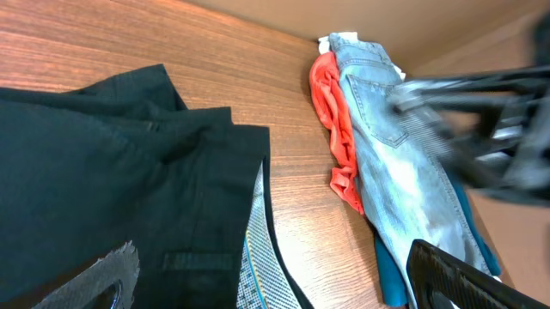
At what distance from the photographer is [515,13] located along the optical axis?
1.857ft

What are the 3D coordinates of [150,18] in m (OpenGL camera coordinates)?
(-0.135, 0.148, -0.300)

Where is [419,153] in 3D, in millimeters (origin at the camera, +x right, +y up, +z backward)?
(246, 3, -474)

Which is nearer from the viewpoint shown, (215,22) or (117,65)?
(117,65)

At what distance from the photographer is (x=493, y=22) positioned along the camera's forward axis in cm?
58.5

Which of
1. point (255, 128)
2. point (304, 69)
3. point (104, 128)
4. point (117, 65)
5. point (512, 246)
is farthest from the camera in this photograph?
point (512, 246)

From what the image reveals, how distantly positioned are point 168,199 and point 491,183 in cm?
23.3

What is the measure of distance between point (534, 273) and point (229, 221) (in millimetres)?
627

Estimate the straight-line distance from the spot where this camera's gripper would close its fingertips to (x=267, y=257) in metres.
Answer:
0.172

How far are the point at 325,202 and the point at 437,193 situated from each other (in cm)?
22.8

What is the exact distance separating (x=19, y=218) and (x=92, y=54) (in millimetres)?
147

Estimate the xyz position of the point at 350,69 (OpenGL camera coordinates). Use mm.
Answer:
(122, 141, -456)

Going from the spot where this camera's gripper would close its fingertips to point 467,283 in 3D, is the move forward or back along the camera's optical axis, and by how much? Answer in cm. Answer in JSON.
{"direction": "back", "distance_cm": 2.8}

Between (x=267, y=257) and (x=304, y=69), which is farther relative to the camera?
(x=304, y=69)

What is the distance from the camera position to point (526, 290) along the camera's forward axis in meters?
0.536

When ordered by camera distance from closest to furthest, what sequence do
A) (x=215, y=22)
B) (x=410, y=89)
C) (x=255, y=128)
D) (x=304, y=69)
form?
(x=410, y=89) → (x=255, y=128) → (x=215, y=22) → (x=304, y=69)

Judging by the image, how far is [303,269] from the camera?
28.9 cm

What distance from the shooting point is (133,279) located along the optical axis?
3.66 inches

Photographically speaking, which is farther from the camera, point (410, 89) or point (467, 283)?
point (410, 89)

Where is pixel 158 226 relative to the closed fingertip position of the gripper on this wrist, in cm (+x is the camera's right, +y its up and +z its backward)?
(-9.2, -2.3, -12.6)

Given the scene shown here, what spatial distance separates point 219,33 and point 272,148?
165 mm

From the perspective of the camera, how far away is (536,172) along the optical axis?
5.50 inches

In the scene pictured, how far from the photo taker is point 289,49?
17.19 inches

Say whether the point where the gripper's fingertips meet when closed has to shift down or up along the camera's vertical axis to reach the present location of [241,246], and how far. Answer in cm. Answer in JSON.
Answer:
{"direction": "down", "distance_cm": 4.7}

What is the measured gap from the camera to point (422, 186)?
1.435 ft

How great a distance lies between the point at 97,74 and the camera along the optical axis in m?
0.242

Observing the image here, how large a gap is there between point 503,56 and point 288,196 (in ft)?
1.975
